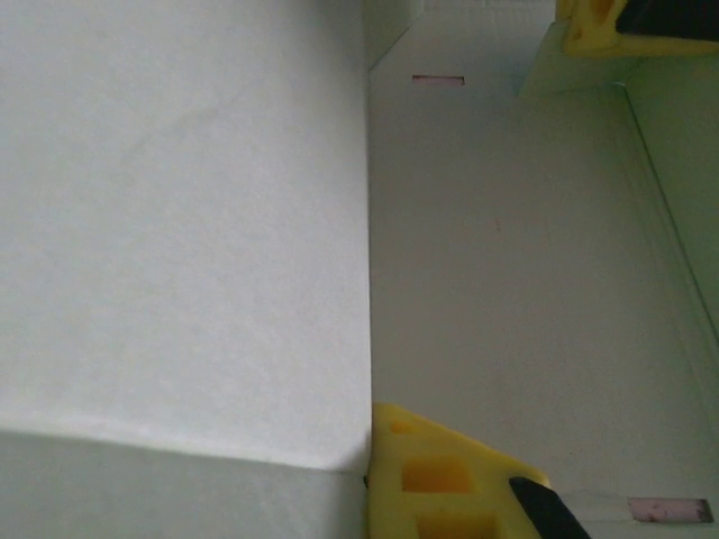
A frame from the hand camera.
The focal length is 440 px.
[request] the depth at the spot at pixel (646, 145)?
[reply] Approximately 0.147 m.
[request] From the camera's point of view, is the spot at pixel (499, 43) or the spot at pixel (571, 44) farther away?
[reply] That would be the spot at pixel (499, 43).
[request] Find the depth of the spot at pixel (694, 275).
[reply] Somewhere near 0.132 m.
